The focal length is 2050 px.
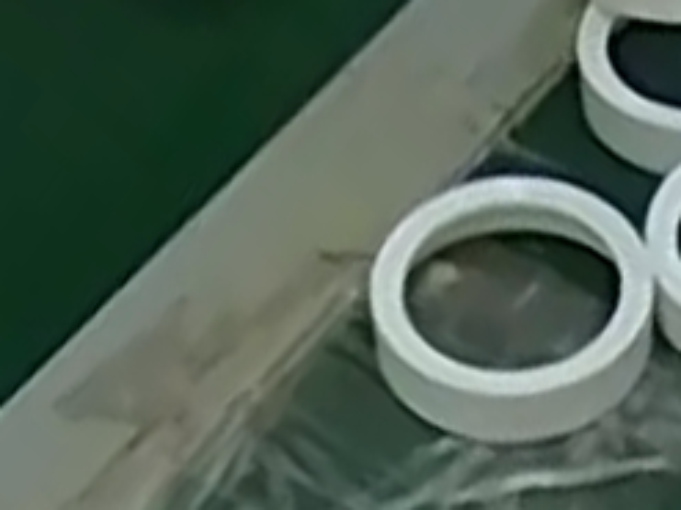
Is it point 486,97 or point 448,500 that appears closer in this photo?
point 448,500

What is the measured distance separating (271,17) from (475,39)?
0.318ft

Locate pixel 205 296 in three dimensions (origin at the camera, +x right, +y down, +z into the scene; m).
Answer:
(-0.027, 0.008, 0.412)

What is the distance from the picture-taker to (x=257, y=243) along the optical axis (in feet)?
1.372

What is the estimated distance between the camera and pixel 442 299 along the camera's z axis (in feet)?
1.334

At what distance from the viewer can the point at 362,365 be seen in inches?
15.60

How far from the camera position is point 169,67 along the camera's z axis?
52.0 cm

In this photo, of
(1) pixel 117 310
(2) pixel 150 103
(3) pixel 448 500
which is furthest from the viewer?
(2) pixel 150 103

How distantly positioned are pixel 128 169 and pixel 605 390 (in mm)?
175

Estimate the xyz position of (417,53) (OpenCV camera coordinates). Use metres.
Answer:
(0.017, -0.043, 0.444)

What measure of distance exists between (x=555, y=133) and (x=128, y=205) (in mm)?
131

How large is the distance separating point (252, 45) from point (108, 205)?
54 millimetres

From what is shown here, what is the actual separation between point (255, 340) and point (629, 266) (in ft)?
0.245

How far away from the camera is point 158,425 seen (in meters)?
0.394

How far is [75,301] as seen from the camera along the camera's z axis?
51.7 cm

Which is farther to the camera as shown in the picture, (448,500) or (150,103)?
(150,103)

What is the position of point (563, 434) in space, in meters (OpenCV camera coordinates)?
(0.042, 0.034, 0.382)

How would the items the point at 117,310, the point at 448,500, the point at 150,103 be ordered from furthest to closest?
1. the point at 150,103
2. the point at 117,310
3. the point at 448,500

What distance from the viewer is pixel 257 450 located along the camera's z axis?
38.7 centimetres

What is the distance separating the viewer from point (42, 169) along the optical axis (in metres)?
0.514

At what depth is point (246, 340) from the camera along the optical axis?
403 mm

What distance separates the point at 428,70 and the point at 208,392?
90mm
